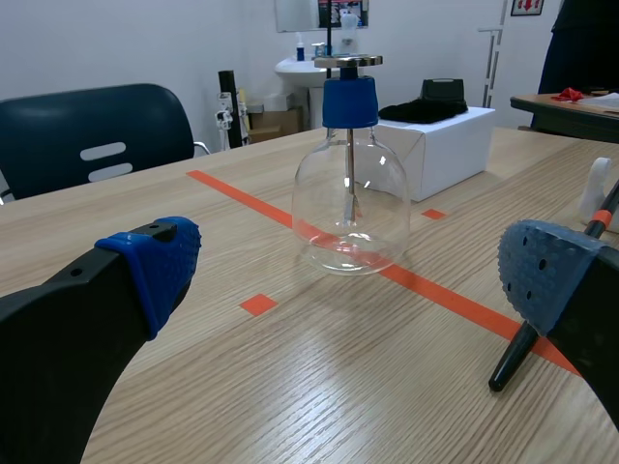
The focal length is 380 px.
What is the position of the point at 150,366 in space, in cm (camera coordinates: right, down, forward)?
(-9.5, 7.5, 22.0)

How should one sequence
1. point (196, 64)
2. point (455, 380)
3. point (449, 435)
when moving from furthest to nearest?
point (196, 64) > point (455, 380) > point (449, 435)

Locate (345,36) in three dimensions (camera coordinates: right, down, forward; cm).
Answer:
(21.5, -133.3, 248.1)

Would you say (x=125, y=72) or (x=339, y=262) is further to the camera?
(x=125, y=72)

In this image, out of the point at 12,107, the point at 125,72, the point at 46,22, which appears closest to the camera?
the point at 12,107

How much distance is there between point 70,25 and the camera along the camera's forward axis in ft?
5.766

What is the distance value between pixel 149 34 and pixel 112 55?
0.236 metres

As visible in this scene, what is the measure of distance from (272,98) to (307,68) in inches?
18.55

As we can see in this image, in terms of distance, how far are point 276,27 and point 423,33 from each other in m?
0.982

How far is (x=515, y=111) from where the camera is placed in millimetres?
2407

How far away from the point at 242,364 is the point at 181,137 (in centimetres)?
93.3

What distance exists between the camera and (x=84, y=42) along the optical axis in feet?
5.965

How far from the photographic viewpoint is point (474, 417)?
7.23 inches

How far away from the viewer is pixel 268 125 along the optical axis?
2.681m

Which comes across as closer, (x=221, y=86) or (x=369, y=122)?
(x=369, y=122)

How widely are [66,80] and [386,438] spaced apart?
222.5 cm

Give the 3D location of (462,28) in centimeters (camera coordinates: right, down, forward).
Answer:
(99.0, -139.3, 248.9)

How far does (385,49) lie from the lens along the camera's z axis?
2569mm

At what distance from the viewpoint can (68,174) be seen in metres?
0.859

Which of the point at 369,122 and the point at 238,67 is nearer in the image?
the point at 369,122

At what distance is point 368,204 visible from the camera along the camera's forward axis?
0.262 m

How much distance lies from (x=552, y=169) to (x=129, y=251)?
56.4 centimetres

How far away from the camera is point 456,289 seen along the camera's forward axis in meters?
0.276
